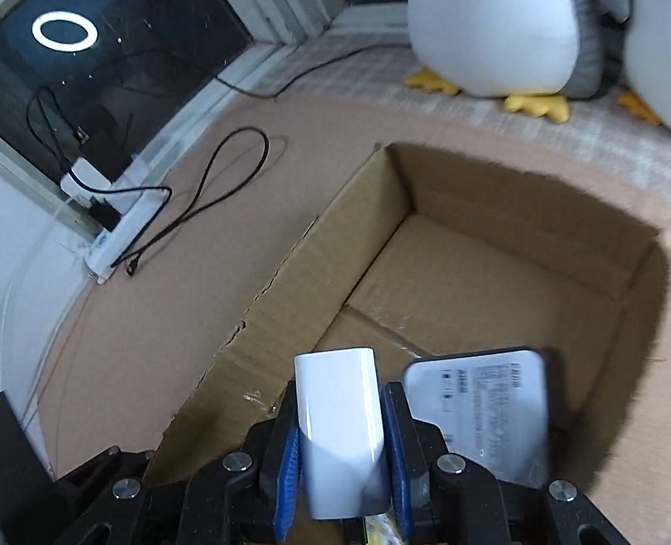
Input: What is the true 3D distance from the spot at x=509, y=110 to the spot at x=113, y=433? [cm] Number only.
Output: 45.0
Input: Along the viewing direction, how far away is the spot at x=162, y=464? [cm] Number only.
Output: 17.0
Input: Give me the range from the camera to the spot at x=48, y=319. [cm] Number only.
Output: 37.2
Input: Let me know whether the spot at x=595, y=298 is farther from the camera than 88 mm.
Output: Yes.
